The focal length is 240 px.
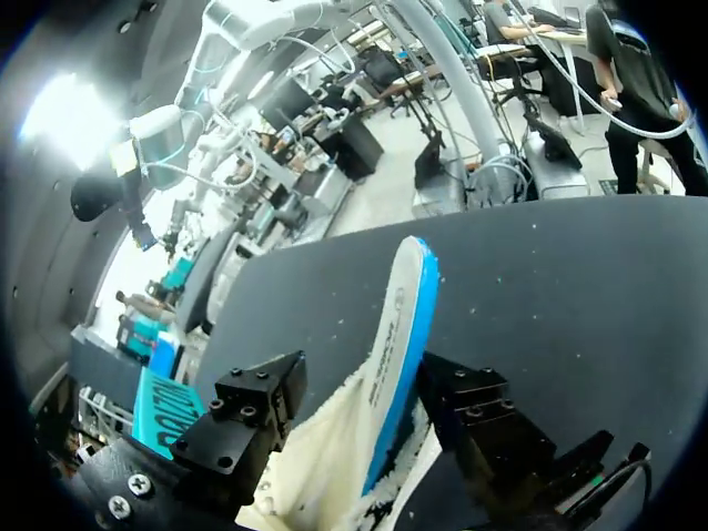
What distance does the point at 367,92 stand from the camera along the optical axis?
119.32 inches

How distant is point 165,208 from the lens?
2.64 meters

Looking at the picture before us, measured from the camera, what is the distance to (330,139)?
1.90 meters

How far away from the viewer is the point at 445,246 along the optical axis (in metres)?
0.23

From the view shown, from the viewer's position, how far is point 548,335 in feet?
0.39

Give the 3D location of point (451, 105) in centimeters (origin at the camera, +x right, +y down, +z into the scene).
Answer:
(105.8, -179.1, 200.3)

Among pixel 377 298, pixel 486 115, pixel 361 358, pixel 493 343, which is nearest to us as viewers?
pixel 493 343

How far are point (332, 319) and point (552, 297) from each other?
0.23m

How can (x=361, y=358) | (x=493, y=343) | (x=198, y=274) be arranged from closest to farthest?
1. (x=493, y=343)
2. (x=361, y=358)
3. (x=198, y=274)

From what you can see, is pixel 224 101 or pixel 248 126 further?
pixel 224 101

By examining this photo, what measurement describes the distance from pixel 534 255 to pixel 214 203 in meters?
4.47

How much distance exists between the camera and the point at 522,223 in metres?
0.18

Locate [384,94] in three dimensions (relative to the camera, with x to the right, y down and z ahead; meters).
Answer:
(0.147, -0.873, 0.958)

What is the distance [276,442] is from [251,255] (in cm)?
135.6

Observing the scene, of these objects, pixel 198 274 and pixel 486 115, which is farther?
pixel 198 274

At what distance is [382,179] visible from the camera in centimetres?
195.3

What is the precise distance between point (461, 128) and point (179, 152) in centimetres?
207.2

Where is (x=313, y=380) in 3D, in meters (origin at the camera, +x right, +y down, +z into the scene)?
(-0.045, 0.127, 0.234)

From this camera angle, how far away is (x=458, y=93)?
0.60 meters

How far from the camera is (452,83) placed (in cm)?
58.0

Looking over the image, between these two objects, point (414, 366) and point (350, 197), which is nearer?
point (414, 366)

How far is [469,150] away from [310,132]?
56.20 inches

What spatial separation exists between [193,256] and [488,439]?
9.979 ft
